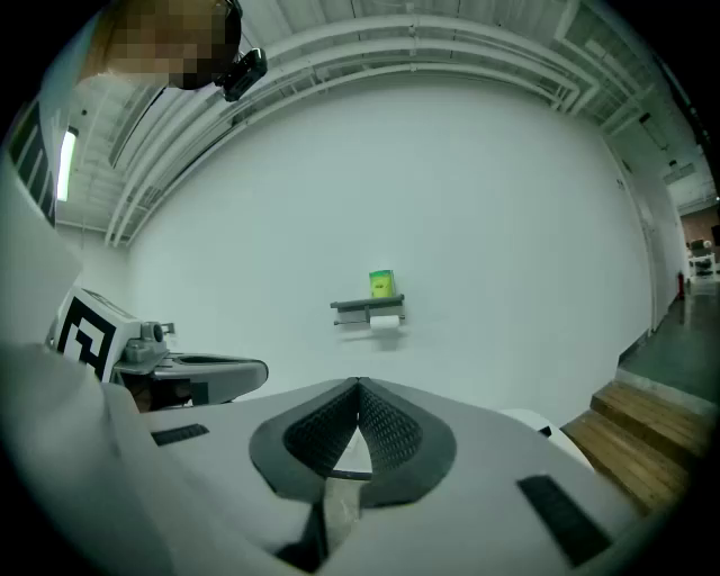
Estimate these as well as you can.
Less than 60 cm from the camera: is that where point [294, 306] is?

No

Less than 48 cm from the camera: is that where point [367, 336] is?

No

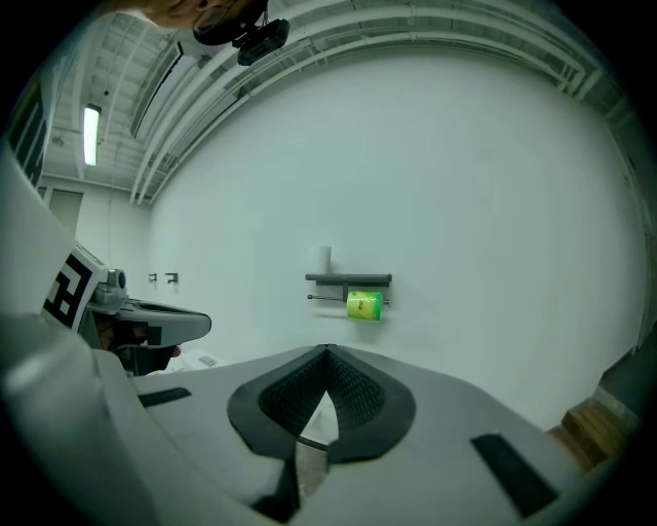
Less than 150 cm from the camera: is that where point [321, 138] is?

Yes

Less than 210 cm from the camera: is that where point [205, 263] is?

Yes

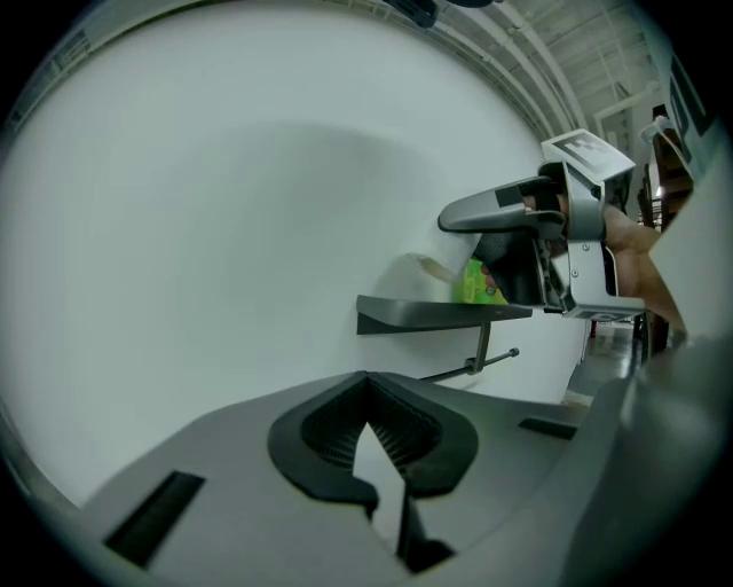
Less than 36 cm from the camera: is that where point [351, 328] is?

Yes

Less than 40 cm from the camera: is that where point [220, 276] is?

Yes

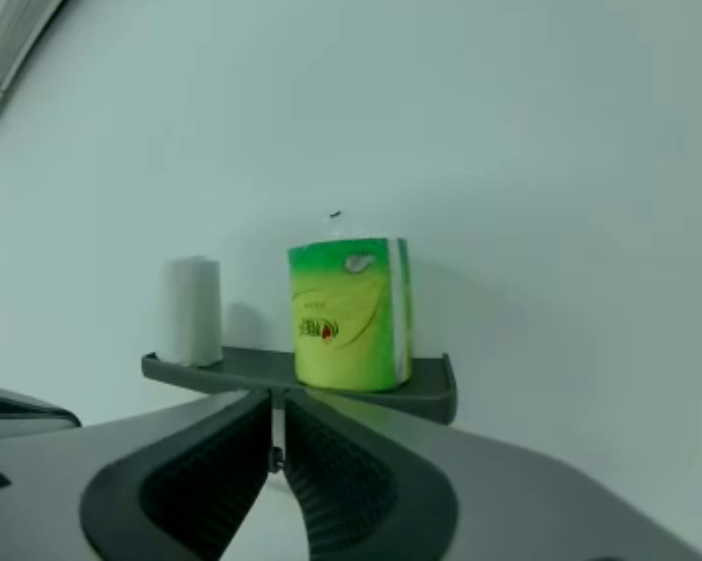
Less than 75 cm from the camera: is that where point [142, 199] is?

Yes

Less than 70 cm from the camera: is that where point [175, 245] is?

Yes

